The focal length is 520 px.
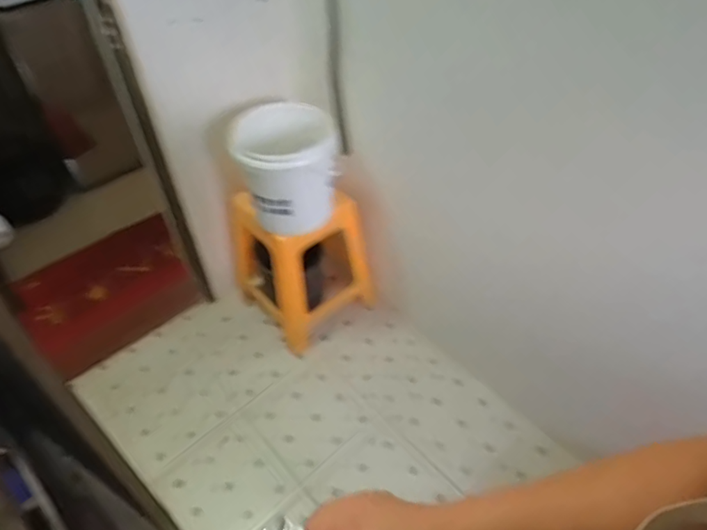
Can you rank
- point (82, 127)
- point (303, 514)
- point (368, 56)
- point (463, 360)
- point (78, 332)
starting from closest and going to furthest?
1. point (368, 56)
2. point (303, 514)
3. point (463, 360)
4. point (78, 332)
5. point (82, 127)

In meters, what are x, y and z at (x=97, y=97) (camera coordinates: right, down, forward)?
(-1.025, -0.669, 2.066)

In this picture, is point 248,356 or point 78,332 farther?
point 78,332

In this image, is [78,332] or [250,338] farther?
[78,332]

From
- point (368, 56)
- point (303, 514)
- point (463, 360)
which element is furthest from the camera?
point (463, 360)

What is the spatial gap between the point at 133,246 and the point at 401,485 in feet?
4.156

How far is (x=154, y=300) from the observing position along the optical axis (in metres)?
1.971

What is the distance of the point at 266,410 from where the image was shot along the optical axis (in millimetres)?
1457

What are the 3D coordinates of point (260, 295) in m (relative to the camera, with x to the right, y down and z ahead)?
(-0.292, 0.095, 1.627)

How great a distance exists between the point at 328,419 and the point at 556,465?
0.597 metres

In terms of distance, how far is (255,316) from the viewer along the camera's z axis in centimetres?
162.5

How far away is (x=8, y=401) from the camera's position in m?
1.215

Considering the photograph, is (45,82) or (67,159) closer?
(45,82)

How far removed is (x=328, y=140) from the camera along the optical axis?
1304 mm

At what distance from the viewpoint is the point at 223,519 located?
4.102 ft

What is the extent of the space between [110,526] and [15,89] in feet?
5.629

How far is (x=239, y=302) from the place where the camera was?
164.5cm

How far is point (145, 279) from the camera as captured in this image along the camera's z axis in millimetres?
1941

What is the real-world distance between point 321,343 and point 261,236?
0.396 meters

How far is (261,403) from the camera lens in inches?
57.80

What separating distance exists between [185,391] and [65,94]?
1311 mm

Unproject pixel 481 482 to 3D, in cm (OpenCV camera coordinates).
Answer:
(32.1, 54.7, 130.0)

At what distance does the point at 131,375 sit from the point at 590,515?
57.34 inches
